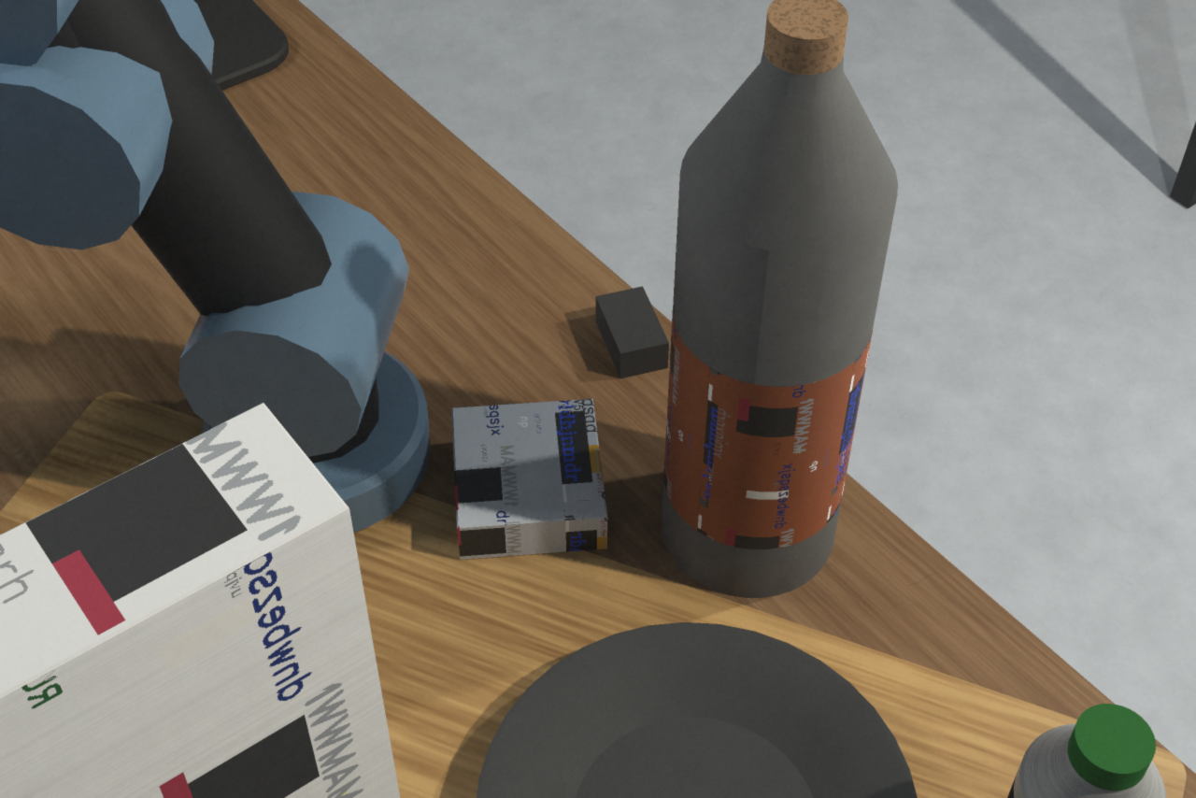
camera distance: the box near (528, 479) less than point (1, 16)?
a: Yes
b: No
Answer: b
Between the bottle near (773, 312) and the block near (632, 332), which is further from where the shot was taken?
a: the block
b: the bottle
Answer: a
What distance is point (101, 175) from the camera at?
a: 66.3 cm
b: 39.7 cm
Answer: a
How much further away from here is point (988, 631) than point (32, 129)?
a: 127.2 cm
b: 31.0 cm
c: 15.3 cm
d: 62.7 cm
Answer: c
Point (317, 302) — depth?
a: 149.3 cm
b: 38.3 cm
c: 19.4 cm
d: 75.6 cm
Answer: d
Depth reading at point (707, 624)?
a: 39.3 cm
b: 78.0 cm
c: 154.9 cm
Answer: b
So how far away from us is point (393, 418) in this picture?
a: 84.5 cm
b: 53.5 cm
Answer: a
